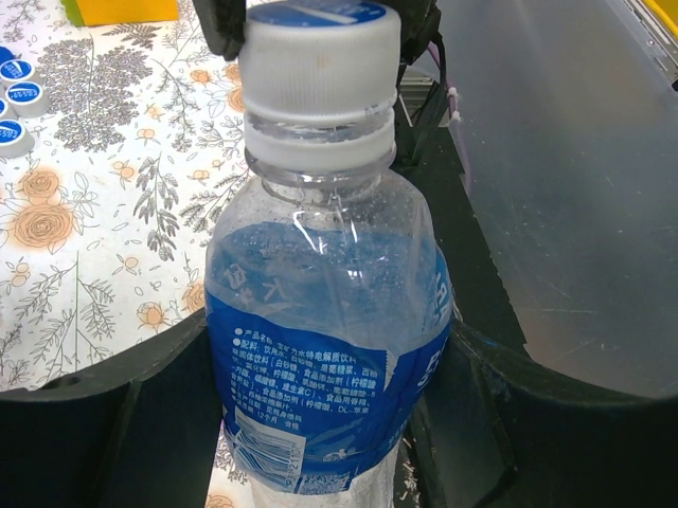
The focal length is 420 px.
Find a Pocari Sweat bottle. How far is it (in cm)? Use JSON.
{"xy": [331, 291], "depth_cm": 8.9}
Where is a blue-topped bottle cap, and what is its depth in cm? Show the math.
Pixel: (17, 142)
Edges: (17, 122), (17, 157)
Size in the image = 157 - 122 = 35 px
Real size ≈ 2.9 cm
Depth = focal length · real size / size in the image = 420 · 2.9 / 35 = 34.8 cm
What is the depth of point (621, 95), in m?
0.543
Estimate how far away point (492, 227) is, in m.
0.401
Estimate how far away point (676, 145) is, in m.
0.512
